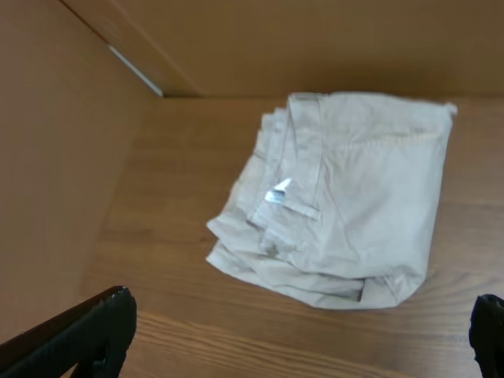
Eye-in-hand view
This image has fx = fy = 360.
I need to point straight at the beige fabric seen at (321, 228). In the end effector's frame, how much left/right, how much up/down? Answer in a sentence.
In gripper coordinates, pointing the fingers straight at the beige fabric seen at (321, 228) calls for a shift of 0.8 inches to the right and 7.0 inches down.

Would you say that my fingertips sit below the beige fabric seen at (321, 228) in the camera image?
Yes.

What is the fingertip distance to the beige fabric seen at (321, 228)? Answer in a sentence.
The gap from the gripper tips to the beige fabric is around 14.0 inches.

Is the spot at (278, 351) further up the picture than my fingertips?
No.

